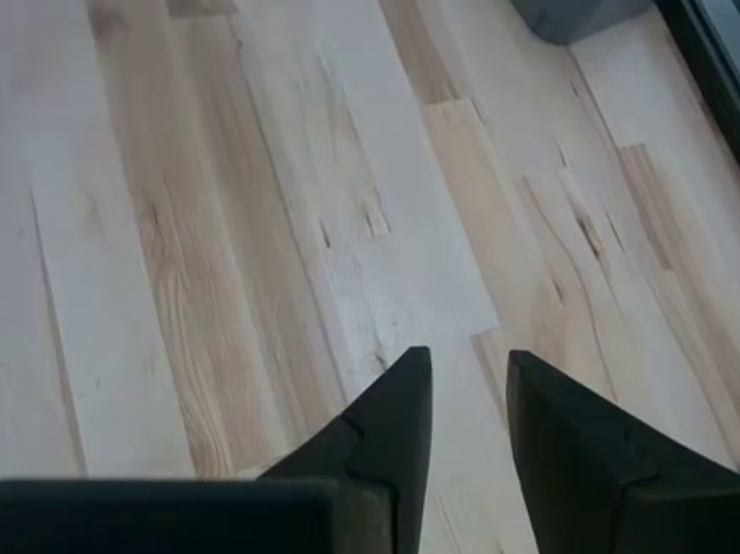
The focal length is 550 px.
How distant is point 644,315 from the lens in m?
0.332

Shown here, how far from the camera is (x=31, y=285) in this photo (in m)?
0.282

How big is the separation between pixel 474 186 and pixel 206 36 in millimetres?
186

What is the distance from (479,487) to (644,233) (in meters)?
0.198

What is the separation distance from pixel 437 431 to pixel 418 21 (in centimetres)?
26.9

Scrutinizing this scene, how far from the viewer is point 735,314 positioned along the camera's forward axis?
0.344m

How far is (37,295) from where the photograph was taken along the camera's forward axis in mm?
281

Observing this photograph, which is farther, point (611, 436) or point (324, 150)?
point (324, 150)

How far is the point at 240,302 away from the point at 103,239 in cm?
7.6

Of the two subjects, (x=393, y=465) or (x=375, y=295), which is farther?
(x=375, y=295)

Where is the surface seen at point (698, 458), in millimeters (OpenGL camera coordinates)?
(39, -22, -62)

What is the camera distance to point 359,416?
7.6 cm

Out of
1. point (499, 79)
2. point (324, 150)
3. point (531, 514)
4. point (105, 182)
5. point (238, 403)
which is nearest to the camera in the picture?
point (531, 514)

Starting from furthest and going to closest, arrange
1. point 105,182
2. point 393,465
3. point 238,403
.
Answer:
point 105,182 > point 238,403 > point 393,465

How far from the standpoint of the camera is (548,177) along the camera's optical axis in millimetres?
351

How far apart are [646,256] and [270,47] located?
27.4 centimetres

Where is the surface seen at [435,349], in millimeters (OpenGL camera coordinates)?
(37, -40, -305)

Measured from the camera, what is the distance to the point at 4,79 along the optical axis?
12.28 inches

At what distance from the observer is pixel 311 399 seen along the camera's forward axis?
287 mm

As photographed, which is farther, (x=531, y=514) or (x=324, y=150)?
(x=324, y=150)

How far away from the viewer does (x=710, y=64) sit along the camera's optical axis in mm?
389

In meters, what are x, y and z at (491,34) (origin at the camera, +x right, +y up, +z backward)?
(0.086, 0.170, -0.378)

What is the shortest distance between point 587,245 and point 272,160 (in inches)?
7.91
